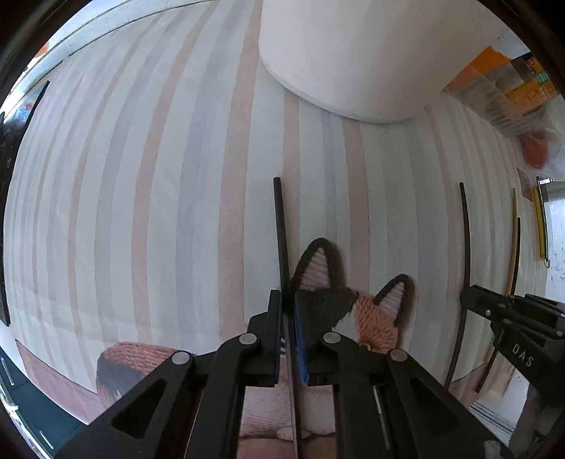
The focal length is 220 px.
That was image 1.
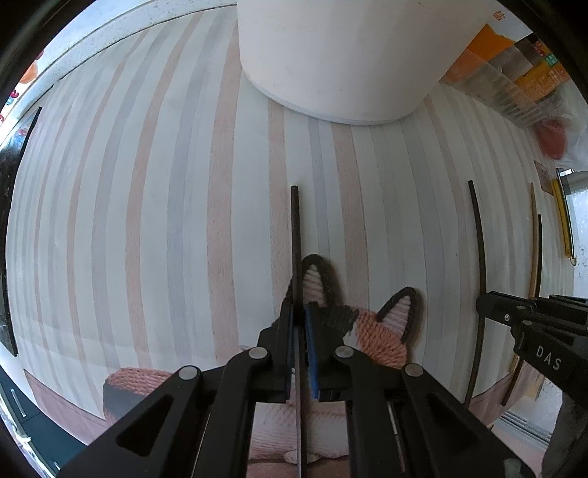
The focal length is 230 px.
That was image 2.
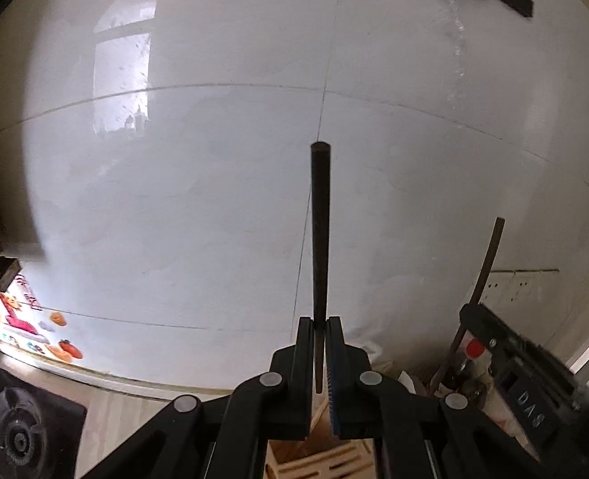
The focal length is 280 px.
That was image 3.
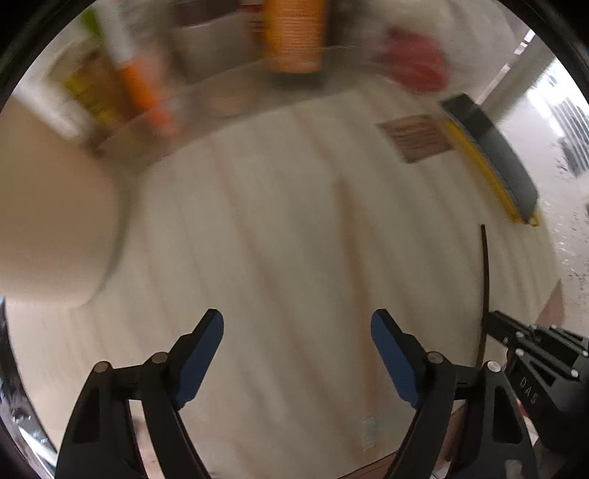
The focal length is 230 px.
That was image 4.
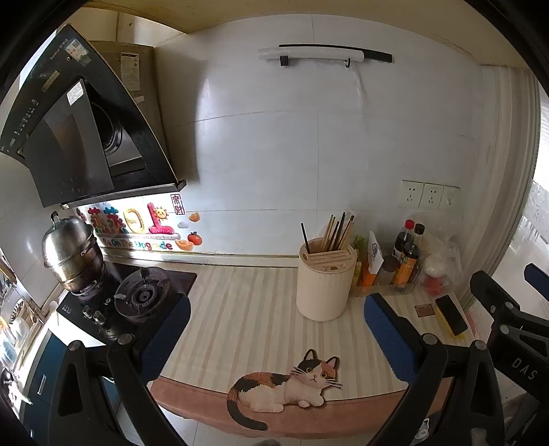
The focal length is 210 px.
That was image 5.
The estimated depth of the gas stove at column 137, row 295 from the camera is 59.6 cm.
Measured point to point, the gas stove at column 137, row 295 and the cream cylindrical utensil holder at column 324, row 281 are 60.9 cm apart.
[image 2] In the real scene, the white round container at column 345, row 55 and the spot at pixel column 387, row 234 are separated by 11.3 cm, point to point.
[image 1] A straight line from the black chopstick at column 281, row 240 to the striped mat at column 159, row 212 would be 8.5 cm long.
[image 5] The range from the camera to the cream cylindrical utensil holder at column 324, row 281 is 44.7 cm.
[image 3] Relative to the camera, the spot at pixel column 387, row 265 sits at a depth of 29.9 cm.
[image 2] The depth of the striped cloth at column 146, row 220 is 13.2 cm.
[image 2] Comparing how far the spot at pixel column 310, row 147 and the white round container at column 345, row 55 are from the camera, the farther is the spot at pixel column 310, row 147.
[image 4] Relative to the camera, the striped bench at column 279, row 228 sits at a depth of 16.5 cm.
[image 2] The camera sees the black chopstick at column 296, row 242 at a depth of 13.5 cm.
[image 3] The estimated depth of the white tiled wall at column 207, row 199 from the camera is 24.8 cm.
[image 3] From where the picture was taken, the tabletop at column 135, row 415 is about 39.0 cm away.
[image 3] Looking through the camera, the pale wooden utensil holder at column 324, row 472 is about 21.1 cm away.
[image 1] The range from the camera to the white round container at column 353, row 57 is 8.2 cm.
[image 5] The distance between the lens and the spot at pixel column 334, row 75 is 39.8 cm.
